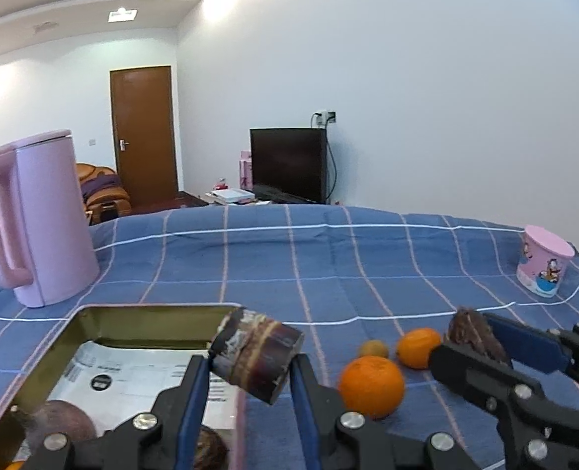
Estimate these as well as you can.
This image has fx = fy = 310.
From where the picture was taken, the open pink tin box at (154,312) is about 0.220 metres away.
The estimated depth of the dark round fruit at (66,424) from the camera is 0.105 metres.
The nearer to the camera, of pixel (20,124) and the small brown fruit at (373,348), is the small brown fruit at (373,348).
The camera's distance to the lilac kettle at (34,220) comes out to 0.259 metres.
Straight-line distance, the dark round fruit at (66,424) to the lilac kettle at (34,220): 0.262 metres.
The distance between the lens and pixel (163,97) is 3.756 metres.
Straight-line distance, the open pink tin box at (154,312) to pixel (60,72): 4.405 metres.
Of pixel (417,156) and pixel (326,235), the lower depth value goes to pixel (326,235).
